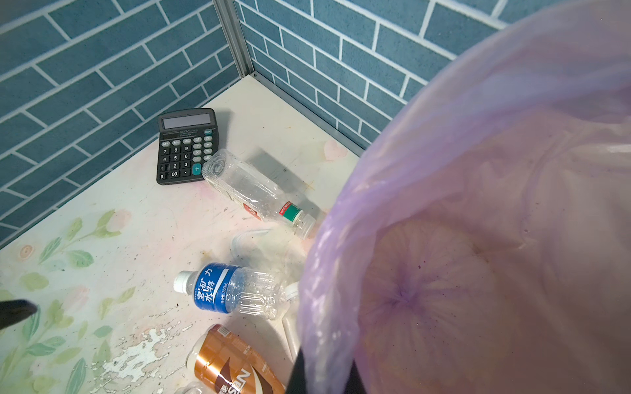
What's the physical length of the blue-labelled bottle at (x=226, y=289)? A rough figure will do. About 17 cm.
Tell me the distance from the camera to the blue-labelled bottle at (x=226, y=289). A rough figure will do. About 31 cm.
